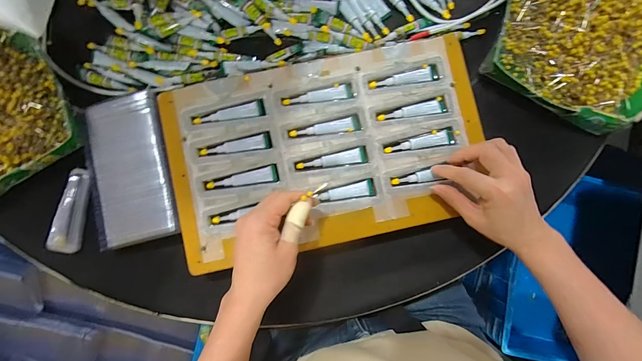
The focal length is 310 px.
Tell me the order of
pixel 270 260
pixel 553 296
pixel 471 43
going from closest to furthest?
1. pixel 270 260
2. pixel 553 296
3. pixel 471 43

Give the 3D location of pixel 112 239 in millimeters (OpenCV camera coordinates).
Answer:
(-258, 72, 380)

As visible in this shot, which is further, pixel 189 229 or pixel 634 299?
pixel 634 299

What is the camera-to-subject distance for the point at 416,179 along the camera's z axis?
0.380 meters

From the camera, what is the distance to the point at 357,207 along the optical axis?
0.375 meters

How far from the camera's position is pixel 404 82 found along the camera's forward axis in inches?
15.50

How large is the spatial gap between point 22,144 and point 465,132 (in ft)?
1.833

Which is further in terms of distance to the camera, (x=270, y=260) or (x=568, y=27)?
(x=568, y=27)

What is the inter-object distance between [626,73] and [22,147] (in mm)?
802

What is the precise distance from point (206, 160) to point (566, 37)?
0.501 metres

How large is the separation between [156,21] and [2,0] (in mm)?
181

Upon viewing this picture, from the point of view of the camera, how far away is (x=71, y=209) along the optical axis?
1.289 feet

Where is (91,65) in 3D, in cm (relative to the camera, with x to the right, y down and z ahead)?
(-30.9, -15.4, 41.4)

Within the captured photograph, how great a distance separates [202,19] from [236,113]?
15.2 cm

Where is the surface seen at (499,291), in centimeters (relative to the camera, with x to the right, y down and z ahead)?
(38.2, 23.7, 65.8)

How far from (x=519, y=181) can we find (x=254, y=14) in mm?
387

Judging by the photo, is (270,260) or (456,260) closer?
(270,260)

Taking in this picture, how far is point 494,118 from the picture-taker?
440 millimetres

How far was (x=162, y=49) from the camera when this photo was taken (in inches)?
16.10

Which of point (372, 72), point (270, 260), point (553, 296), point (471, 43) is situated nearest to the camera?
point (270, 260)

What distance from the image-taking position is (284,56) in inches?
16.33

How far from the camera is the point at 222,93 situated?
383 mm

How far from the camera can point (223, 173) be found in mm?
378
